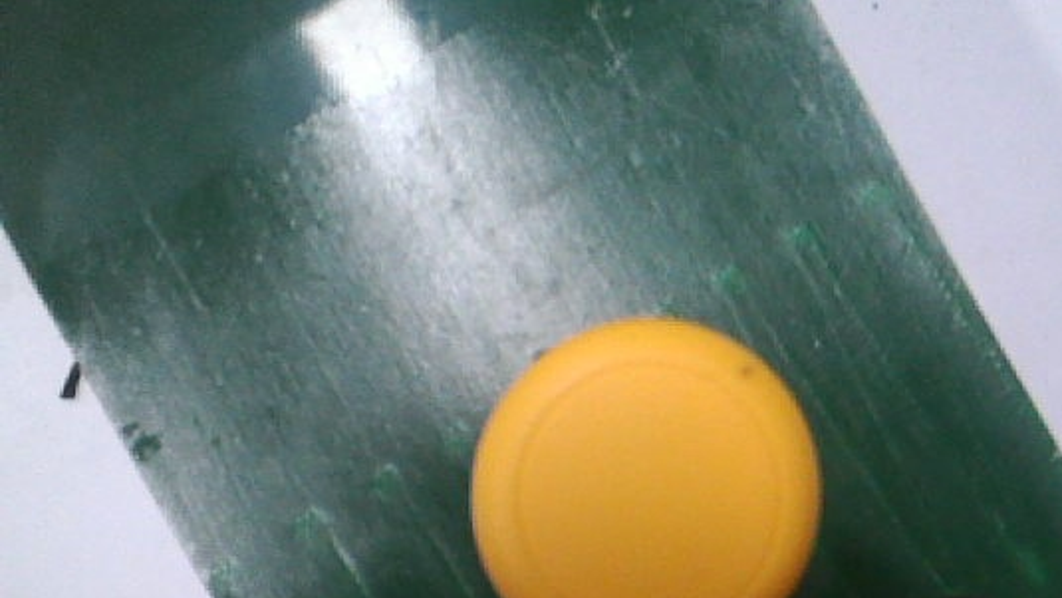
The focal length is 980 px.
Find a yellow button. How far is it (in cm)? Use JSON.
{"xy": [646, 473], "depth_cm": 11.0}
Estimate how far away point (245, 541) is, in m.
0.17
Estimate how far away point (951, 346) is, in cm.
18.2
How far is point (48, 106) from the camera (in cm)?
17.6
